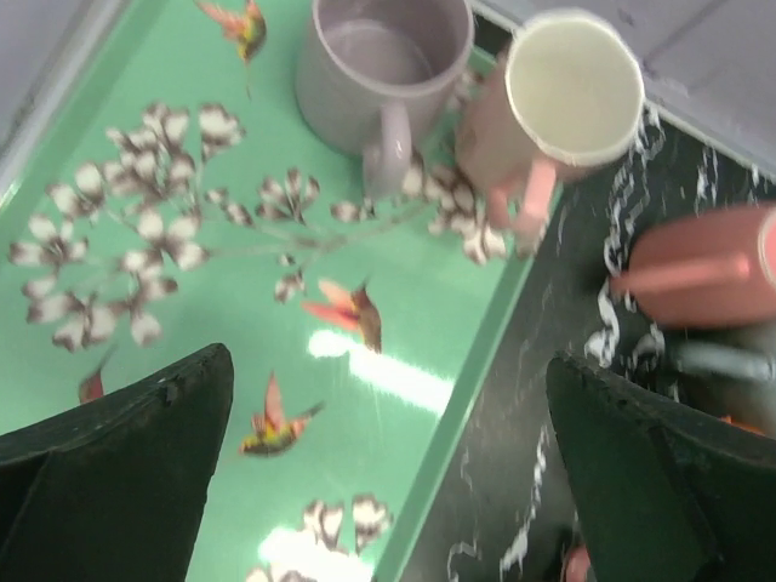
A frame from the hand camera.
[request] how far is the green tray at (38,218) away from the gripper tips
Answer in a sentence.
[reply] Distance is 27.7 cm.
